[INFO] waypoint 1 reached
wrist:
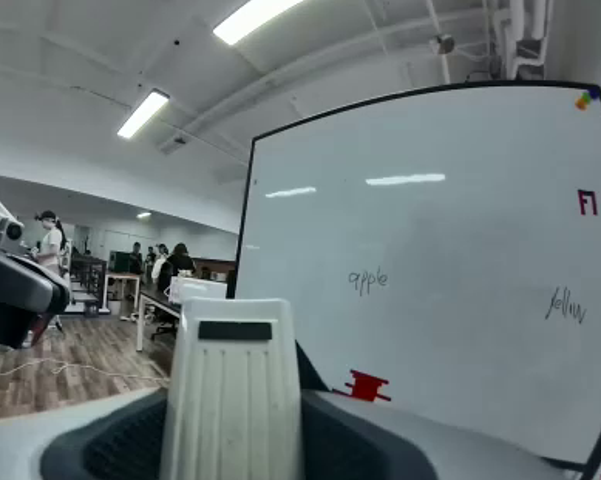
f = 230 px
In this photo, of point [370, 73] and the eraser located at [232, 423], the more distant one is point [370, 73].
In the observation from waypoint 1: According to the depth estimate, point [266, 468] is 0.06 metres from the camera.
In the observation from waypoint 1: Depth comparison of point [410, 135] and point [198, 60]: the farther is point [198, 60].
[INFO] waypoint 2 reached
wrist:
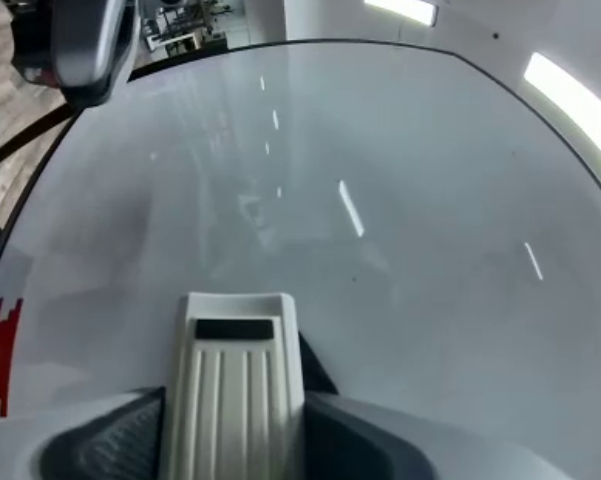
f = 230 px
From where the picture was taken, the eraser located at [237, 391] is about 0.07 metres away.
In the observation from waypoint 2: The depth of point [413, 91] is 0.33 metres.
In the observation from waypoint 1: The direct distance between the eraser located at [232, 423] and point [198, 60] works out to 3.50 metres.
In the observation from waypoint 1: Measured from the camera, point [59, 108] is 2.29 metres away.
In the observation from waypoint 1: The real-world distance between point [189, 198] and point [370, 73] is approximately 4.07 metres.
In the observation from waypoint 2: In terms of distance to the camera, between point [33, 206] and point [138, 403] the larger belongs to point [33, 206].
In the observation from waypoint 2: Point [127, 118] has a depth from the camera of 0.28 metres.
